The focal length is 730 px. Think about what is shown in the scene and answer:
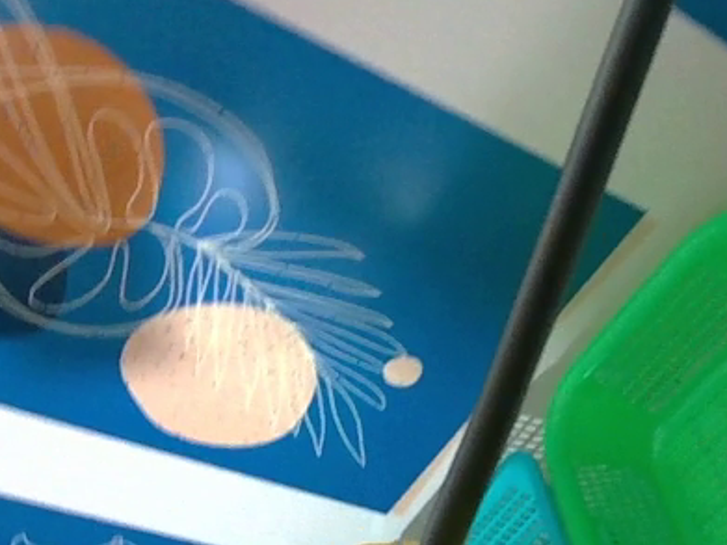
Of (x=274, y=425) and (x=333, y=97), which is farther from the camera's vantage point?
(x=274, y=425)

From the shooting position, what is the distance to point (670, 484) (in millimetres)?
587

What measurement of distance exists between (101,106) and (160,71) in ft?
0.159

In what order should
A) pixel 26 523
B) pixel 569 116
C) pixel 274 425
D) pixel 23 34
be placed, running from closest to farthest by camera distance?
1. pixel 23 34
2. pixel 569 116
3. pixel 274 425
4. pixel 26 523

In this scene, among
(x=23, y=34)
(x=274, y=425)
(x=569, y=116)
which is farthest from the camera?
(x=274, y=425)

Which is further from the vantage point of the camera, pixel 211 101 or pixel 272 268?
pixel 272 268

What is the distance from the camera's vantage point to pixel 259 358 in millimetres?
627

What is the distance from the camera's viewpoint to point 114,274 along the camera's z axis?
571 millimetres

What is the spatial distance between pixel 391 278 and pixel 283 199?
0.108 meters

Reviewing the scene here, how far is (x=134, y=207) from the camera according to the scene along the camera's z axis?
1.765ft

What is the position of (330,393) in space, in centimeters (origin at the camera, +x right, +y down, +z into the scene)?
(-3.0, 11.0, 65.6)

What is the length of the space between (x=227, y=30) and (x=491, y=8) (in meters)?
0.166

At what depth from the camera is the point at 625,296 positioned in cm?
60.4

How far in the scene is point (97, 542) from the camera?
0.766m

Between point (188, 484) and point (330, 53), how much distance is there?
0.451 metres

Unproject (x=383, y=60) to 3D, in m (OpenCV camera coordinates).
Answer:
(0.014, -0.137, 0.483)

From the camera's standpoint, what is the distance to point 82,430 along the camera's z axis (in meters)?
0.668

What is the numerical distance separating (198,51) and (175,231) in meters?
0.138

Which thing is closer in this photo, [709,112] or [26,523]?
[709,112]

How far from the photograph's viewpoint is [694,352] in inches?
22.92

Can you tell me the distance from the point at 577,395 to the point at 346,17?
357 mm

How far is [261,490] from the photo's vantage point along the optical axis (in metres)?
0.730

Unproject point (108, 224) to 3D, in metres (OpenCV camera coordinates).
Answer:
(-0.186, -0.035, 0.545)
